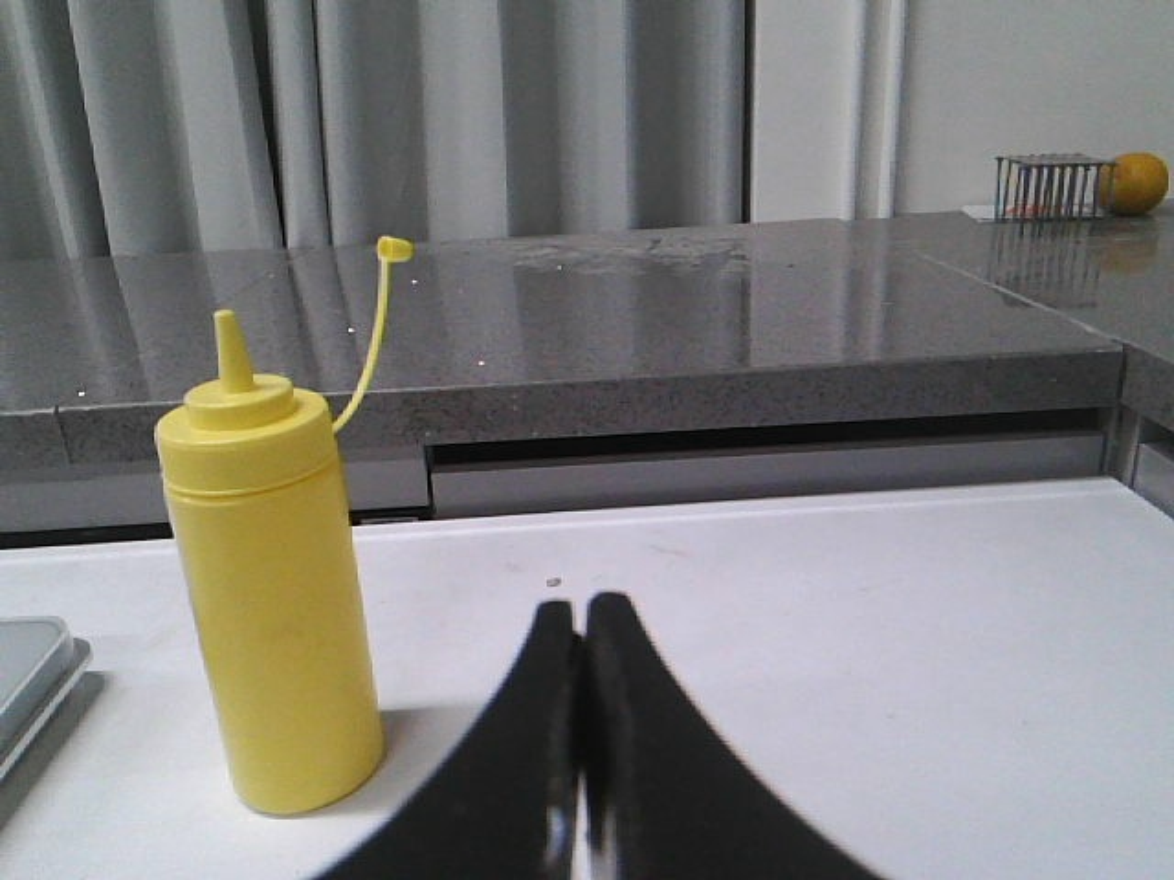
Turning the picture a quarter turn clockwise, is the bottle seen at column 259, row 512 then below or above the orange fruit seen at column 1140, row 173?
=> above
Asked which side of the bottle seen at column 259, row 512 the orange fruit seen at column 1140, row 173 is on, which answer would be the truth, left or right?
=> right
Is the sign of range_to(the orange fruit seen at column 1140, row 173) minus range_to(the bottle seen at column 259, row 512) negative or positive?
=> positive
